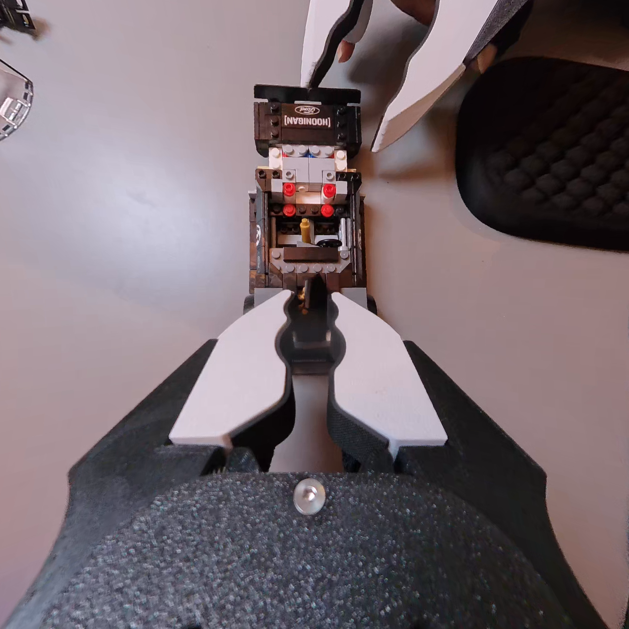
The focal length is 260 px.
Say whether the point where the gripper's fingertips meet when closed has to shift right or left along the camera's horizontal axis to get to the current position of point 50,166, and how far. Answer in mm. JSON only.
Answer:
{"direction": "left", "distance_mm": 170}

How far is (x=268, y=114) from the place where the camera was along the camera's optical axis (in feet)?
0.516

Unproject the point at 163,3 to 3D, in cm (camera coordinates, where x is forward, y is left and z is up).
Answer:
(18.6, 10.6, 22.0)

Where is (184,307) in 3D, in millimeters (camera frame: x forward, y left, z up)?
(171, 84, 4)

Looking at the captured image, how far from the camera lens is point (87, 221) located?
0.559ft

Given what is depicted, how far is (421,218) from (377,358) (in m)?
0.142

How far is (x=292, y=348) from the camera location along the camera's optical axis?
14.8 cm

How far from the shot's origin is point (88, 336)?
0.165 metres

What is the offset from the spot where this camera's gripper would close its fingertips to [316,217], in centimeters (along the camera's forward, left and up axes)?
(2.2, -0.3, 5.1)

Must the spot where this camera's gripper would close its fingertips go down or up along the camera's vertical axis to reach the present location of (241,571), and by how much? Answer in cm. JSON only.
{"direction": "down", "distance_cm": 4.9}

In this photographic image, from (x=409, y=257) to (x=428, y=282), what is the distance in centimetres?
2.2

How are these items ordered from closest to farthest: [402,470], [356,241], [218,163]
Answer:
[402,470], [356,241], [218,163]

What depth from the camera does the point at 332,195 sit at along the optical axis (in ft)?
0.519

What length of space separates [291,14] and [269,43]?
0.096 ft

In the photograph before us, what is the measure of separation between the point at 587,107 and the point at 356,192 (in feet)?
0.585

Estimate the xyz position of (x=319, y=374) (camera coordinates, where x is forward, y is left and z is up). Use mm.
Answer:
(173, -3, -39)

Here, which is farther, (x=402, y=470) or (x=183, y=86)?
(x=183, y=86)

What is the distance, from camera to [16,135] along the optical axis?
0.171 m

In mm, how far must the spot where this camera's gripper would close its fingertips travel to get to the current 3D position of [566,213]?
181

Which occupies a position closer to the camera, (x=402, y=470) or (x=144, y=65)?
(x=402, y=470)

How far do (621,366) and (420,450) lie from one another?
0.776ft

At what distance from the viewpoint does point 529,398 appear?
0.603ft

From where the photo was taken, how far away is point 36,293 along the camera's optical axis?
0.164 meters

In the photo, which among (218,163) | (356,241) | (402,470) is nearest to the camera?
(402,470)

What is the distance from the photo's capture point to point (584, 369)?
189 millimetres

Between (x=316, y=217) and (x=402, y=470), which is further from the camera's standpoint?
(x=316, y=217)

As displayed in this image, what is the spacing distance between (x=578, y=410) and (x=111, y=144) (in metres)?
0.369
